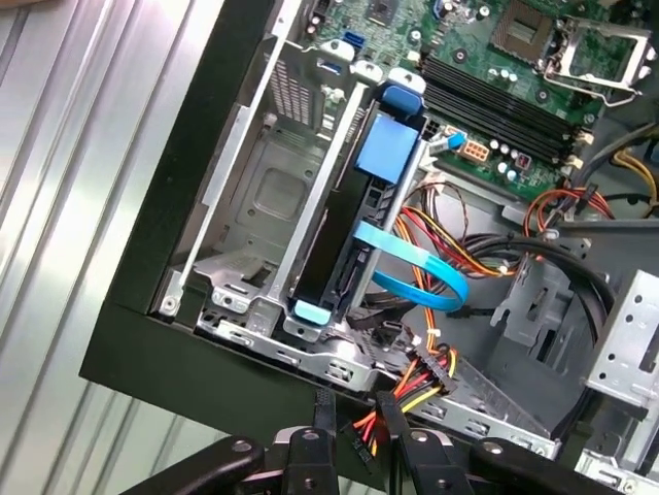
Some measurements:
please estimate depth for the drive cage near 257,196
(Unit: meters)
About 0.336 m.
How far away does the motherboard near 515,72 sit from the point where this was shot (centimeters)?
About 32.7 cm.
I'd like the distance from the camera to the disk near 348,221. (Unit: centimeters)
About 19.1 cm.
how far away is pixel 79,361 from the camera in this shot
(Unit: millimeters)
About 343 mm.
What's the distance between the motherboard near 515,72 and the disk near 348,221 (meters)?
About 0.237 m.
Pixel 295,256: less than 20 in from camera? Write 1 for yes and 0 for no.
1
